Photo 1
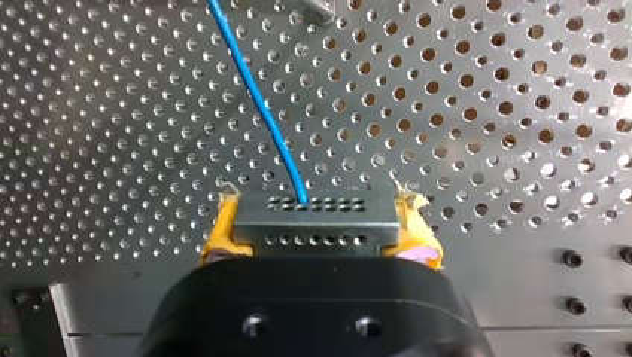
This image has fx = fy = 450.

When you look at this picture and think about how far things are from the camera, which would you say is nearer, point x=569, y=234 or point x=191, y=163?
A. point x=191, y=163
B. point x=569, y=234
B.
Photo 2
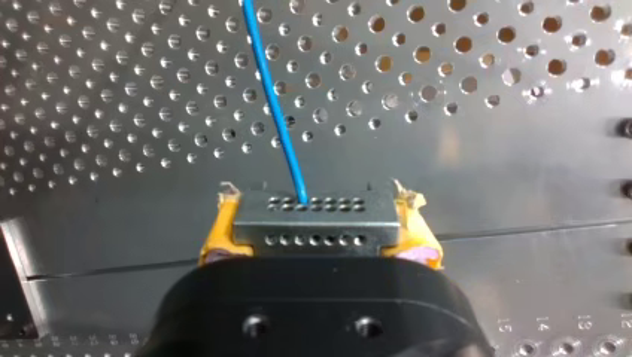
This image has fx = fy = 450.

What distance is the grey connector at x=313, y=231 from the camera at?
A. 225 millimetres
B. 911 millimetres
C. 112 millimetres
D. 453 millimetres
C.
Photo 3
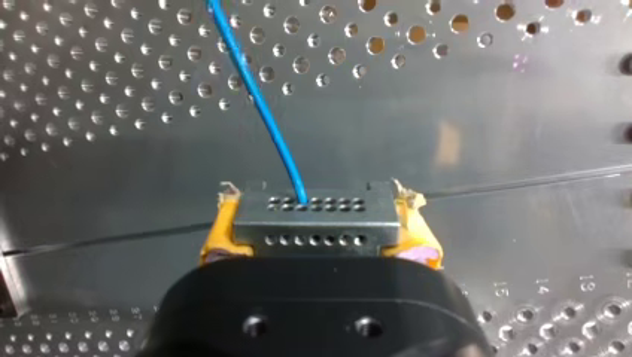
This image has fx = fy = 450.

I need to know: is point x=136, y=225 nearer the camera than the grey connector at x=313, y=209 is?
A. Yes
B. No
B.
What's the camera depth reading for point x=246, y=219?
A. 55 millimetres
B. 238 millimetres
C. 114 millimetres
C.
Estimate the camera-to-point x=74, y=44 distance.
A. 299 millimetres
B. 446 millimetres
A.
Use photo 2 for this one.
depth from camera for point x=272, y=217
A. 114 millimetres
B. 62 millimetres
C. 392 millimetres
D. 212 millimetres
A.
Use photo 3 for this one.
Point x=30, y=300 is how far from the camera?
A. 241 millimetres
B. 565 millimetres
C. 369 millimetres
C.
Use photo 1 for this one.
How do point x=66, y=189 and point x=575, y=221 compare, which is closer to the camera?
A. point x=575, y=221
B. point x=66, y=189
A.
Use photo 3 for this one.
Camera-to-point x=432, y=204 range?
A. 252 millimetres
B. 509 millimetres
A.
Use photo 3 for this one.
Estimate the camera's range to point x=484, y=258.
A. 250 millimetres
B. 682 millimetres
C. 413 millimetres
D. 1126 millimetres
A.
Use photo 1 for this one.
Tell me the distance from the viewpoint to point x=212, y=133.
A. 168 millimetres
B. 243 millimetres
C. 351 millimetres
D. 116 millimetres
C.
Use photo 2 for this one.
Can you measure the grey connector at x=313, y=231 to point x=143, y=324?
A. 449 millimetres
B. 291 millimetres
B.
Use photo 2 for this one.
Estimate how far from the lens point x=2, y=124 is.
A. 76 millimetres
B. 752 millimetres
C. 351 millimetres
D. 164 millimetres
C.
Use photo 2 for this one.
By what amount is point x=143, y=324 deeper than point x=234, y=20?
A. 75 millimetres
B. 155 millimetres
A.
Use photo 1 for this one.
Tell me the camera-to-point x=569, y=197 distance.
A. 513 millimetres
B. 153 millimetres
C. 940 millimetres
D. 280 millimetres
D.
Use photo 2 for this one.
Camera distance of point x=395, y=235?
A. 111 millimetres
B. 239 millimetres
A.
